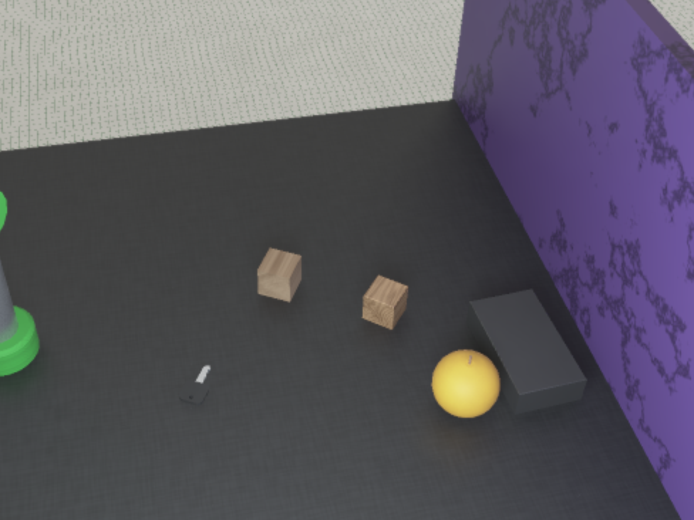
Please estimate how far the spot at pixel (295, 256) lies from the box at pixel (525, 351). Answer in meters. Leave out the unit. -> 0.261
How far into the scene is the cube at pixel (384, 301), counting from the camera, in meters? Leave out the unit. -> 1.017
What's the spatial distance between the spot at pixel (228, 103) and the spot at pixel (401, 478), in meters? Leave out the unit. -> 1.623
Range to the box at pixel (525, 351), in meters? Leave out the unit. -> 0.979
